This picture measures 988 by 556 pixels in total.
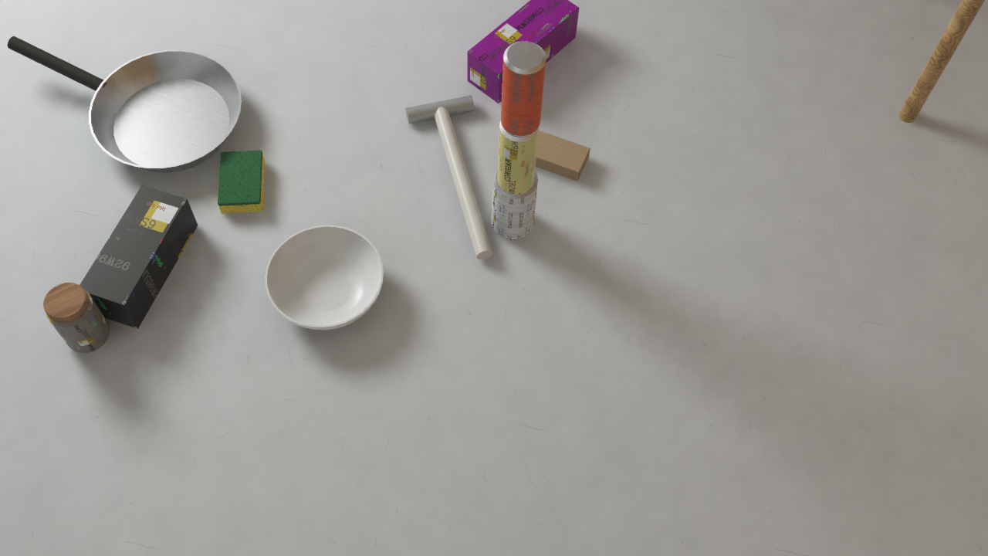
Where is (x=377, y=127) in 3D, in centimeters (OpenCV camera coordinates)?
(-19.1, -24.8, 174.3)

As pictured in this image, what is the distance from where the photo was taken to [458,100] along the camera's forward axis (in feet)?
5.710

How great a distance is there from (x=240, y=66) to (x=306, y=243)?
0.396 metres

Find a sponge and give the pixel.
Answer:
(241,181)

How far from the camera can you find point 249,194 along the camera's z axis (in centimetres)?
163.7

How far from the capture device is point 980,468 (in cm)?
147.3

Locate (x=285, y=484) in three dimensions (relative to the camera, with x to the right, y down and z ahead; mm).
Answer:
(-283, 280, 1441)

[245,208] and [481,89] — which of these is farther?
[481,89]

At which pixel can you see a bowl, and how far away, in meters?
(324, 277), 1.596 meters

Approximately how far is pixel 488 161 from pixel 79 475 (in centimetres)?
76.6

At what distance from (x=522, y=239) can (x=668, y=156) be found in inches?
11.31

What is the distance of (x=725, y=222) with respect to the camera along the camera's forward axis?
1665mm

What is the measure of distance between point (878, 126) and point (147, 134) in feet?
3.944

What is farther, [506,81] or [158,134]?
[158,134]

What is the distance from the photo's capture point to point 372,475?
1450 mm

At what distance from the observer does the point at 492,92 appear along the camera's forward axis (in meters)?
1.759

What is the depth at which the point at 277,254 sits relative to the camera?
1.568m

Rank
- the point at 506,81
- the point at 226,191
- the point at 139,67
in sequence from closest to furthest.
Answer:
the point at 506,81
the point at 226,191
the point at 139,67

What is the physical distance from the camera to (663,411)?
1.505 meters
